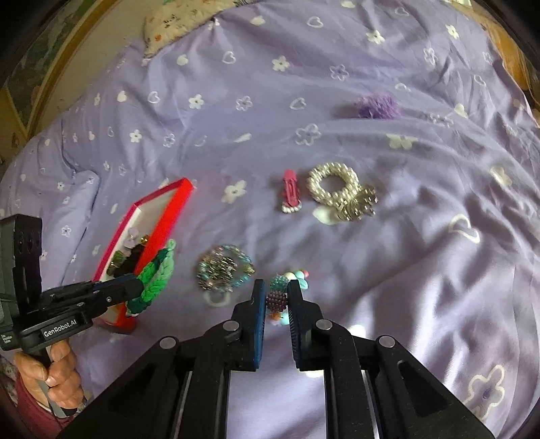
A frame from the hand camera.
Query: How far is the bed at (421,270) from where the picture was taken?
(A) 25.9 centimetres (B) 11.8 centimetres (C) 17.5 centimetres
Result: B
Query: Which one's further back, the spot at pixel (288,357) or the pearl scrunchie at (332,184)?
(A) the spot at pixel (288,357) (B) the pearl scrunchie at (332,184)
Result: B
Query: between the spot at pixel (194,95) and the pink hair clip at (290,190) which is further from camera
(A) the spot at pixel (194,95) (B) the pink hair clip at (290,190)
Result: A
